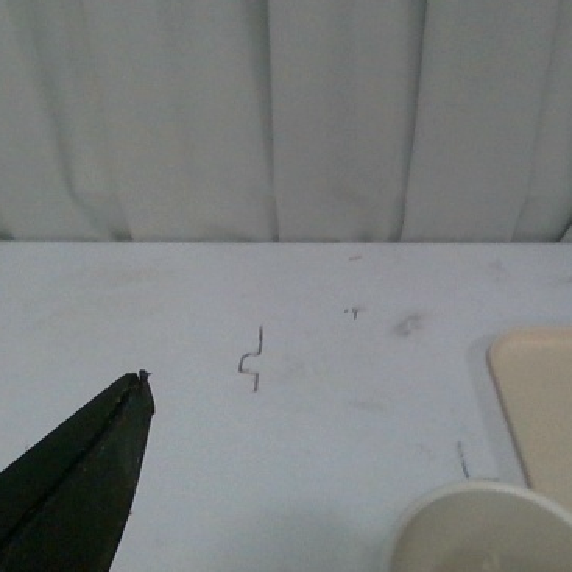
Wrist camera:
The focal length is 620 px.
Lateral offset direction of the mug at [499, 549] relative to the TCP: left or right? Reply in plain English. Right, as far as I can tell.
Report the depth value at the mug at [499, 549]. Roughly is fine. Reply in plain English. Its depth is about 12 in.
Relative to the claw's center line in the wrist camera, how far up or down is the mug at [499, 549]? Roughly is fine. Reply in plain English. Nudge it 8 in down.
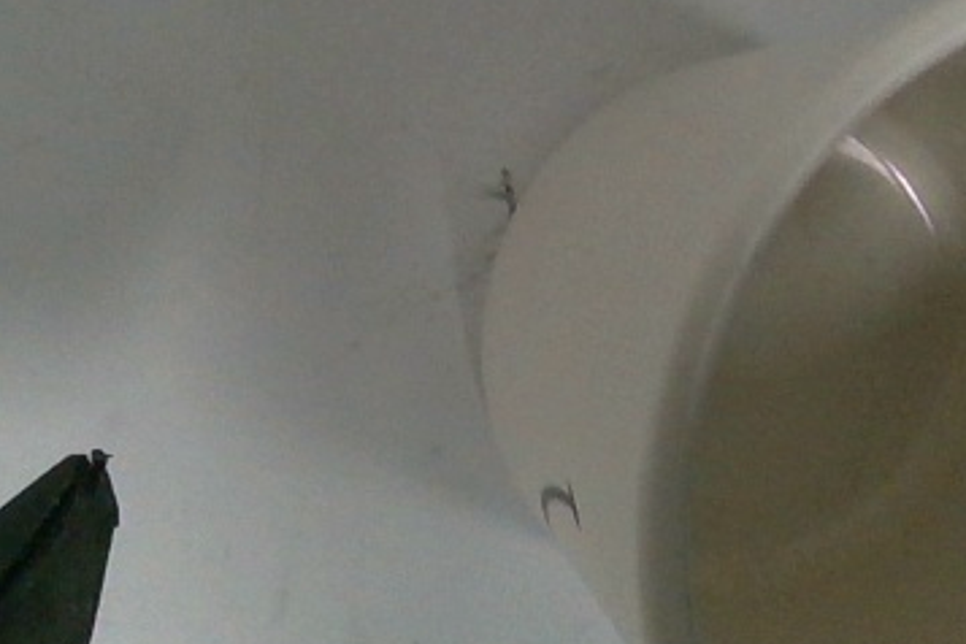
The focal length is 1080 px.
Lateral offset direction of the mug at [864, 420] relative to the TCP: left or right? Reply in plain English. Right, as far as I can tell.
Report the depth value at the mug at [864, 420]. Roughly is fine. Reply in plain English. Its depth is about 7 in.
